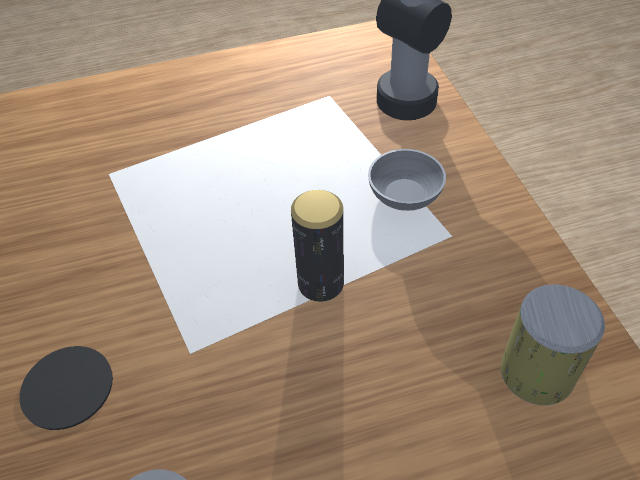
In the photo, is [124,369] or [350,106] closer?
[124,369]

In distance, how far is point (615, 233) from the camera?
1995 millimetres

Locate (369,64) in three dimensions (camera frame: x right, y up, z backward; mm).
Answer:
(78, 276, -1031)

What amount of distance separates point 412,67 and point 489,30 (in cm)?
201.6

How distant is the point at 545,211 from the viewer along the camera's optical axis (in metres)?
2.062

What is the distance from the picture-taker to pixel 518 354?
0.619m

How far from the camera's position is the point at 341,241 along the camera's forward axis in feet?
2.233

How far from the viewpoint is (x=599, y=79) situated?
8.143 ft

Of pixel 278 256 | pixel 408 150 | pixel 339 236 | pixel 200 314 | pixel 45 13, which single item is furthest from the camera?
pixel 45 13

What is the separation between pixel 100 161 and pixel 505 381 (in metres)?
0.603

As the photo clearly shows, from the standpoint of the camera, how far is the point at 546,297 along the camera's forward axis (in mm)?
606

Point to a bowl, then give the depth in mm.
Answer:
[406, 179], 859 mm

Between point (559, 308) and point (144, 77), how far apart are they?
0.727 metres

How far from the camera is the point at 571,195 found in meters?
2.102

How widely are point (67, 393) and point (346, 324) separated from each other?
0.300 meters

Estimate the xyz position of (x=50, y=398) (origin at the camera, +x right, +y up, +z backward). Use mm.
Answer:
(-276, -163, -672)

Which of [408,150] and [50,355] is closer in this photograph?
[50,355]

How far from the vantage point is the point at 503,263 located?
770 millimetres

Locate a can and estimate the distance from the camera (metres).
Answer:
(318, 244), 0.661 metres
